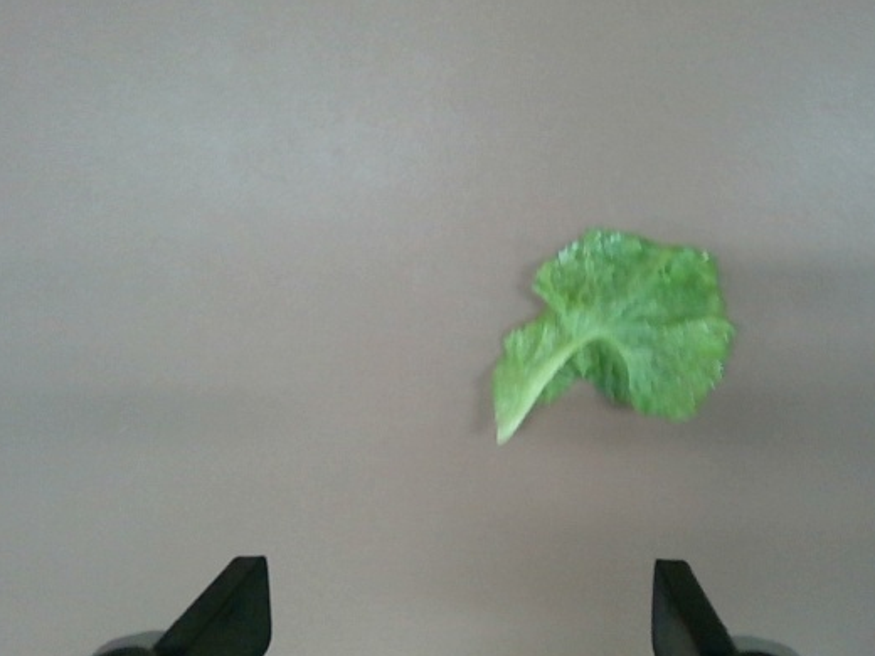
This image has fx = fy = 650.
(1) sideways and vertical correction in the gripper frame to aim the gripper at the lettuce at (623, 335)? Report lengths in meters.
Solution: 0.085 meters right, 0.050 meters up
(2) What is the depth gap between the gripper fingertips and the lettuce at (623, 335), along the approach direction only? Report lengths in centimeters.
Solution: approx. 24.4 centimeters
